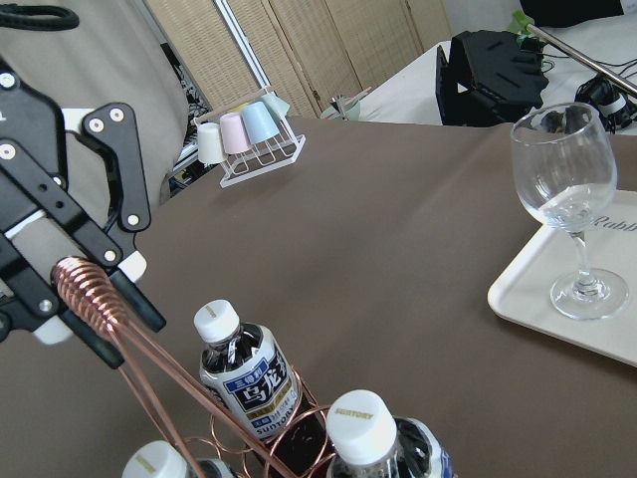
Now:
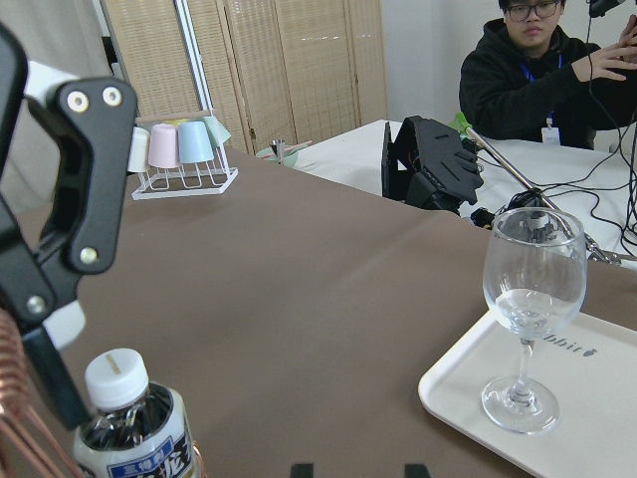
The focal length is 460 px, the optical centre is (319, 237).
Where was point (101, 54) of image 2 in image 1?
[164, 62]
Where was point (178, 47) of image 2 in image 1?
[228, 33]
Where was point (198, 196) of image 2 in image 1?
[274, 170]
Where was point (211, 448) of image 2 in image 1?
[316, 376]
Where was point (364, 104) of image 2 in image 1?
[423, 28]
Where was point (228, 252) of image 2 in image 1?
[308, 214]
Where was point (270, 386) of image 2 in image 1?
[359, 320]
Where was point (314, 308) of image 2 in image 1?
[388, 246]
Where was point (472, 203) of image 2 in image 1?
[538, 107]
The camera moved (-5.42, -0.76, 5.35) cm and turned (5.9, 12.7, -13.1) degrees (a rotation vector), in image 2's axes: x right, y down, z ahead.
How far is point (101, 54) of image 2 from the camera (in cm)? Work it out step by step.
Match in image 1: (164, 62)
Lens distortion: small
Without the rotation = (164, 62) rotated by (-5.9, -12.7, 13.1) degrees = (92, 57)
Disparity in x = 92 − 101 = -9 px, too small to triangulate
Estimated depth ≈ 172.0 cm
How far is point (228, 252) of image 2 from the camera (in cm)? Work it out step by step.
Match in image 1: (308, 214)
Lens distortion: small
Without the rotation = (308, 214) rotated by (-5.9, -12.7, 13.1) degrees = (205, 247)
Disparity in x = 205 − 228 = -23 px
Pixels from centre = 205 − 319 = -114 px
Depth = (focal length × move right − pixels from centre × move ahead) ÷ disparity = (460 × (-5.42) − (-114) × 5.35) ÷ (-23) = (-2493.2 − (-609.9)) ÷ (-23) = -1883.3 ÷ (-23) = 81.9 cm
